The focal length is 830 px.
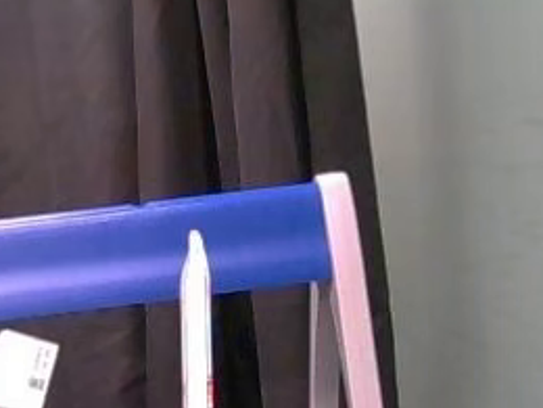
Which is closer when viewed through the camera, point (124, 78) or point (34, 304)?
point (34, 304)

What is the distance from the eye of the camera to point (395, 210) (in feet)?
4.543

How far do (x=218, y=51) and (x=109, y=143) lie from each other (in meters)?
0.224

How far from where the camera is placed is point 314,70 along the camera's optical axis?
93.5cm

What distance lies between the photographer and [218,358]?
1104 millimetres

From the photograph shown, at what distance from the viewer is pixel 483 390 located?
3.971 ft

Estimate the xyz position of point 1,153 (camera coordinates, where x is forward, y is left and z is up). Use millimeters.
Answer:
(1199, 405, 76)

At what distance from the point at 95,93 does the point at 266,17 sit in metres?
0.325

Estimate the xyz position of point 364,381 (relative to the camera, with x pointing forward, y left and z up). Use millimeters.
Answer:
(583, -63, -124)

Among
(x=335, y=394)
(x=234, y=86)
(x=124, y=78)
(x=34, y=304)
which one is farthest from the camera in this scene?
(x=124, y=78)

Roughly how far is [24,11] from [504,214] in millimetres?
727

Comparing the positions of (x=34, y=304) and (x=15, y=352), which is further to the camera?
(x=34, y=304)

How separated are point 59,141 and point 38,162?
48 millimetres

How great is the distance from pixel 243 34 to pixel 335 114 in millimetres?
134

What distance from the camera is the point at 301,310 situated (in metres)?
0.947

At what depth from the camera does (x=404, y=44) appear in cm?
128.9

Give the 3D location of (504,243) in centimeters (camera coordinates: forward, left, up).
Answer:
(112.3, -29.8, -5.3)

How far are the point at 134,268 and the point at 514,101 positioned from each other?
2.157ft

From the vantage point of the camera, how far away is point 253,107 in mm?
932

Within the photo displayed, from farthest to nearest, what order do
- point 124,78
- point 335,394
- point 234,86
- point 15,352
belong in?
point 124,78 > point 234,86 > point 335,394 > point 15,352

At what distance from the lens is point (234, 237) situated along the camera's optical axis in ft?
1.891

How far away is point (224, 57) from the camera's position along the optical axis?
100.6 centimetres
